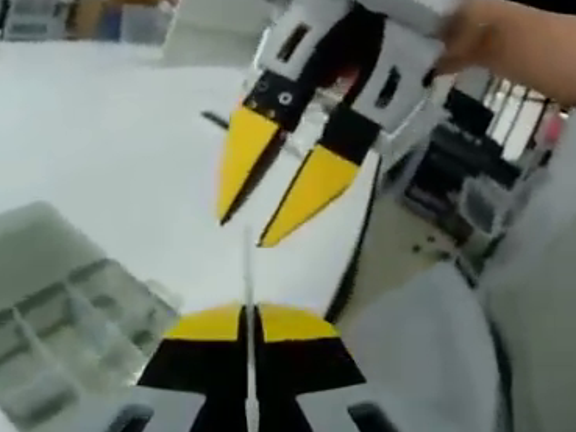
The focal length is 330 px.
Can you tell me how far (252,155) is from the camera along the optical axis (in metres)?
0.133

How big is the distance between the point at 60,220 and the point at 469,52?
0.396m

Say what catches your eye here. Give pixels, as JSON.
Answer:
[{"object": "thin divider", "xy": [247, 267]}]

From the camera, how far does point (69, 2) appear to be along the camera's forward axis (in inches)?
106.25

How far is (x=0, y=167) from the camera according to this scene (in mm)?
318

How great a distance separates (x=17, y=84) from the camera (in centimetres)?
49.9

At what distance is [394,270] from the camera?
2158mm

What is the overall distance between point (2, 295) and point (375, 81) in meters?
0.310

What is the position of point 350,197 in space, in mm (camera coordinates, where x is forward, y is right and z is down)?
(714, 136, -38)

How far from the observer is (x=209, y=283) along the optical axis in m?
0.358

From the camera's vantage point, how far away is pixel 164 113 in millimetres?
691

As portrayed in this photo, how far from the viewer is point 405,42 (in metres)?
0.139

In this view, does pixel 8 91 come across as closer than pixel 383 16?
No

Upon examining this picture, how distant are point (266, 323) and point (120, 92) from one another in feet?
2.574

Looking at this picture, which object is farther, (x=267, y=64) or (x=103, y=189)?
(x=103, y=189)

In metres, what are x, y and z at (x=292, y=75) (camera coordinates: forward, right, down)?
(0.138, 0.003, -0.062)

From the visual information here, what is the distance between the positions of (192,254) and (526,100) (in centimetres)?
530.1
